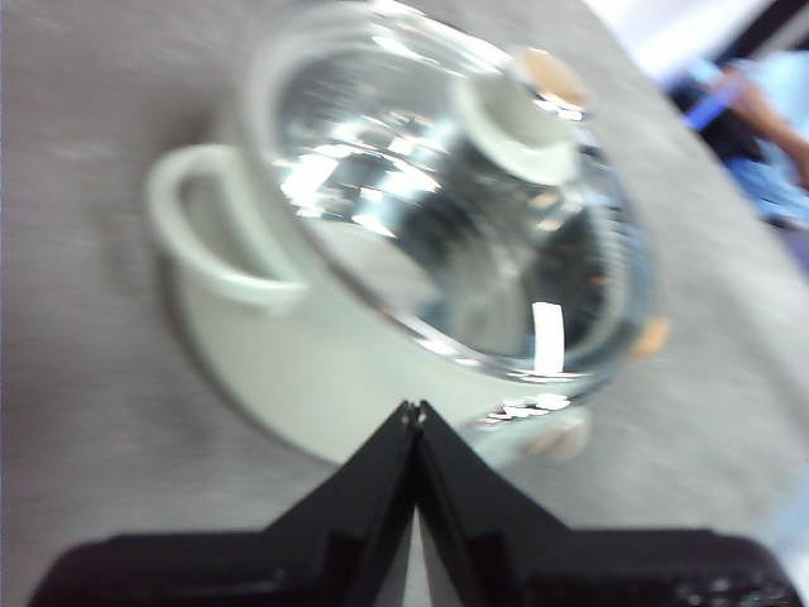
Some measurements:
Q1. Would the hand remain short of the lid at (456,214) following a 0.2m forward move along its axis? Format: JSON
A1. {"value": true}

Q2. Is the pointing axis of your fingers within 0.015m of the lid at (456,214)? Format: JSON
A2. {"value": false}

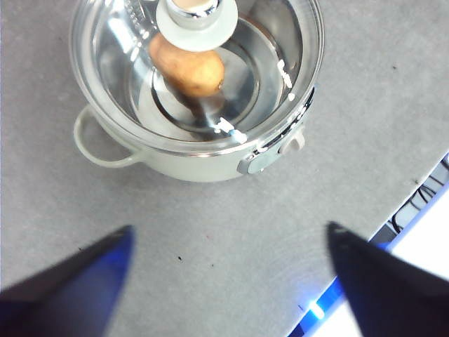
Q3. Would the hand remain short of the pot at (203,164) following a 0.091m forward move along its axis? Format: JSON
A3. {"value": true}

Q4. Is the pointing axis of your fingers within 0.03m of the pot at (203,164)? Format: JSON
A4. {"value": false}

